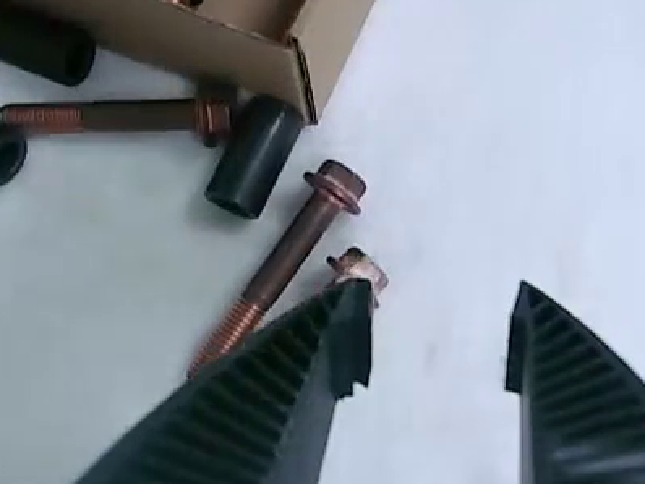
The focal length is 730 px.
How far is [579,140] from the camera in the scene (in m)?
0.22

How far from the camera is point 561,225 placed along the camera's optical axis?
217 mm

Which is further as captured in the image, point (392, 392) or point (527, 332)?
point (392, 392)

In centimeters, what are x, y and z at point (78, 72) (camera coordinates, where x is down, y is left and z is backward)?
(-5.3, 7.5, -23.6)

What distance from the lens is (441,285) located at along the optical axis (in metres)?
0.22

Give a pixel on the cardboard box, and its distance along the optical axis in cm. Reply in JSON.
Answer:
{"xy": [127, 7], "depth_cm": 20.6}

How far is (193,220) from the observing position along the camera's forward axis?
0.744ft

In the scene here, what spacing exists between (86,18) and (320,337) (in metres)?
0.15

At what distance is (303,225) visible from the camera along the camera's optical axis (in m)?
0.21

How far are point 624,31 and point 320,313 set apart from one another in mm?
167

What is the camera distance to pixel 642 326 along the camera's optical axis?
0.682ft

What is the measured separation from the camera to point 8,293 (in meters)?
0.23

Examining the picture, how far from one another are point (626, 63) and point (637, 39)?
0.01 m

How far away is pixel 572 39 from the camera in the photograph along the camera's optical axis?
0.760 ft

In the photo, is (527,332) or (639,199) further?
(639,199)

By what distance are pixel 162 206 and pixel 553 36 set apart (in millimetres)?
137

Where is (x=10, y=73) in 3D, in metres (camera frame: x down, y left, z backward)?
(-0.054, 0.098, -0.243)
